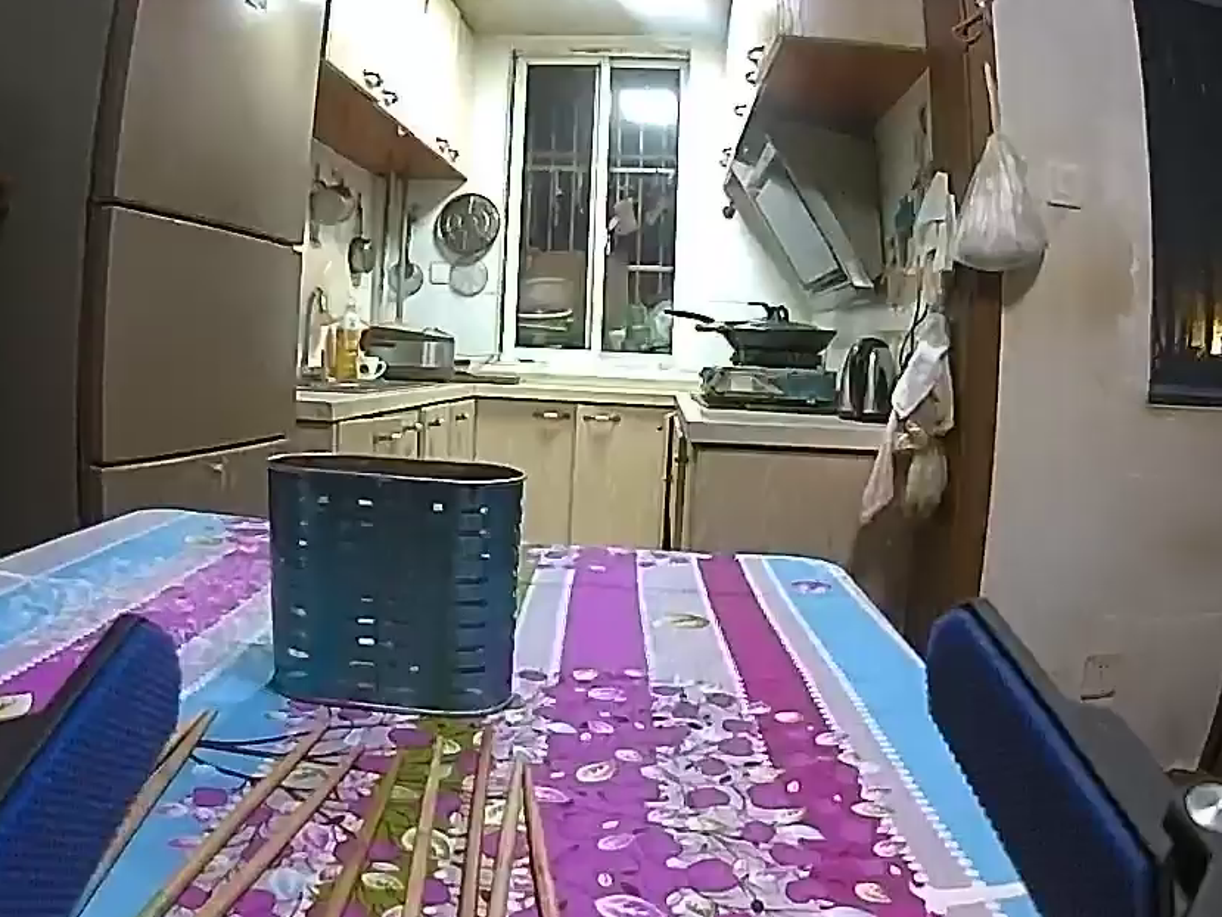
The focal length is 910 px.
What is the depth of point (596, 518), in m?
3.432
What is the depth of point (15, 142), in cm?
112.3
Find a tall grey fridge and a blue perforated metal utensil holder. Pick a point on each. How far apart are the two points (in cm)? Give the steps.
Tall grey fridge: pixel (127, 36), depth ≈ 107.5 cm
Blue perforated metal utensil holder: pixel (389, 555), depth ≈ 48.7 cm
Offset in the image plane ≈ 74.0 cm
Depth offset = 107.5 - 48.7 = 58.8 cm
Total distance = sqrt(offset in the image plane^2 + depth offset^2) = sqrt(74.0^2 + 58.8^2) = 94.5 cm
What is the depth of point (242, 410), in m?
1.420
